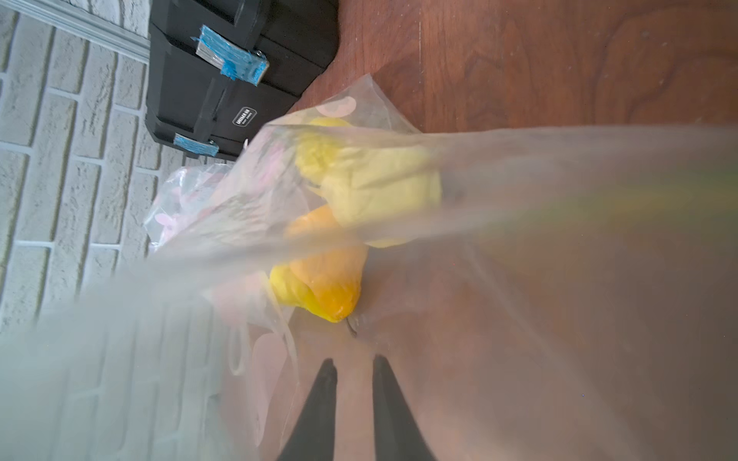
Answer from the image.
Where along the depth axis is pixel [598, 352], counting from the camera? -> Relative to the camera, pixel [598, 352] sits at a depth of 11.1 cm.
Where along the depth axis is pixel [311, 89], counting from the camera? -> Relative to the camera, pixel [311, 89] sits at a depth of 34.7 cm.
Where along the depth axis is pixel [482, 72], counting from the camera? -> Relative to the camera, pixel [482, 72] sits at a depth of 16.5 cm.
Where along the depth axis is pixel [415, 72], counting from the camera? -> Relative to the camera, pixel [415, 72] sits at a depth of 20.9 cm.
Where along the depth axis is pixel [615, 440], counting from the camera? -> Relative to the camera, pixel [615, 440] sits at a depth of 10.4 cm.
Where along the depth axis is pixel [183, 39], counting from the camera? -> Relative to the camera, pixel [183, 39] sits at a depth of 27.4 cm.
